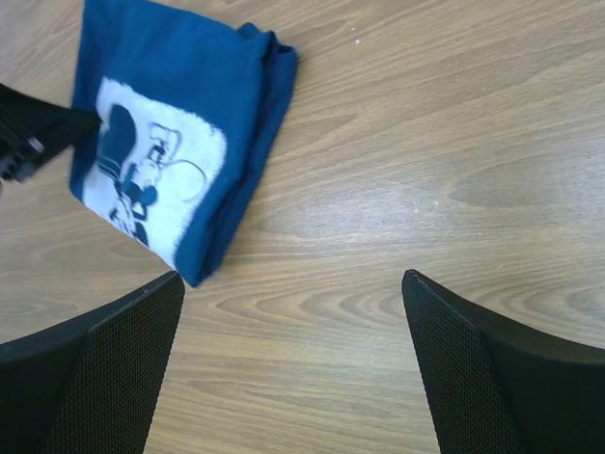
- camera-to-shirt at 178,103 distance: 13.2 in
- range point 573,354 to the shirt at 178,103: 13.3 in
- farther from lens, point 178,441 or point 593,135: point 178,441
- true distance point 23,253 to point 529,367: 26.6 in
